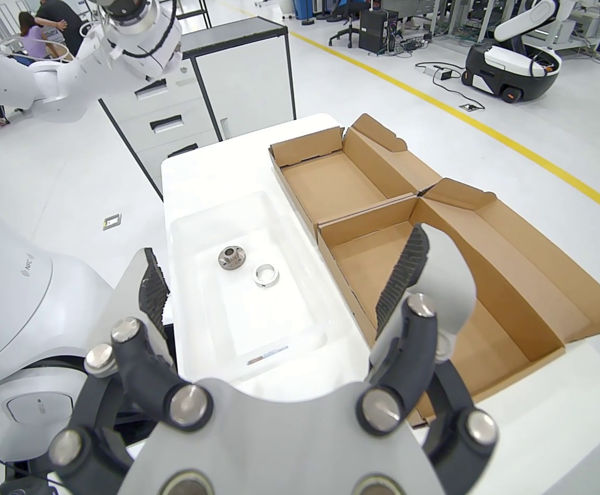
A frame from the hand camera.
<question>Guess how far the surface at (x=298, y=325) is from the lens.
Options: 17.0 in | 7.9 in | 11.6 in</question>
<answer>17.0 in</answer>
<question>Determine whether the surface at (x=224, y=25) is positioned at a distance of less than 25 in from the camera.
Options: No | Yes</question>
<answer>No</answer>
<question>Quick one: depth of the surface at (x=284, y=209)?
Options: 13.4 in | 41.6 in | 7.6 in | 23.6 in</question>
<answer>23.6 in</answer>
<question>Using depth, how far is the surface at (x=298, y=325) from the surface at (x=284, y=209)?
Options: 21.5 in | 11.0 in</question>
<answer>11.0 in</answer>
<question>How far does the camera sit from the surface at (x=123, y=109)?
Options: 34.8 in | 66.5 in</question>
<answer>34.8 in</answer>
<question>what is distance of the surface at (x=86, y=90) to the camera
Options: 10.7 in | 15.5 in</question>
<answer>15.5 in</answer>
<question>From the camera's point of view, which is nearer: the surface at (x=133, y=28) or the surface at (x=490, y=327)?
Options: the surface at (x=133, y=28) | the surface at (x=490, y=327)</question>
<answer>the surface at (x=133, y=28)</answer>
